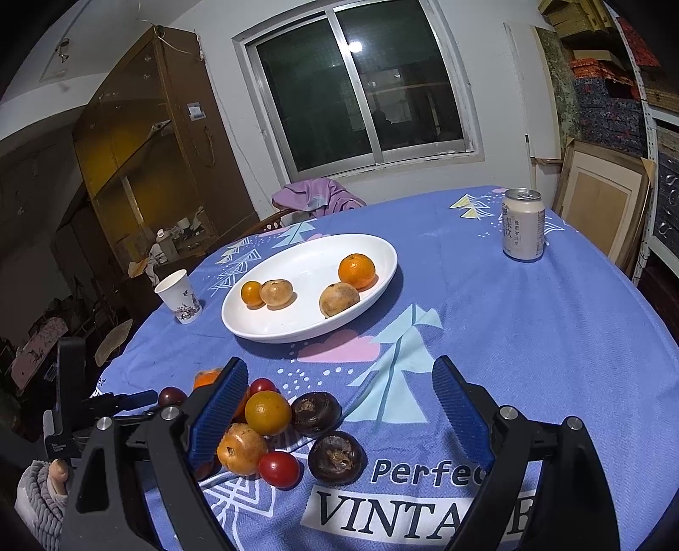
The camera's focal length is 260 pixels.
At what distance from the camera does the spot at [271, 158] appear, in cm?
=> 136.9 centimeters
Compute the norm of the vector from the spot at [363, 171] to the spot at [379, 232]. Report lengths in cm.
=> 103.2 centimeters
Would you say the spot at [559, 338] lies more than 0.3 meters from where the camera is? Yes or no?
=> No
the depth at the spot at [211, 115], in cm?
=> 111.5 centimeters
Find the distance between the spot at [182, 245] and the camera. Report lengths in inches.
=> 53.2 inches
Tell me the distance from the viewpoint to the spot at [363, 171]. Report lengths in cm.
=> 137.0 centimeters
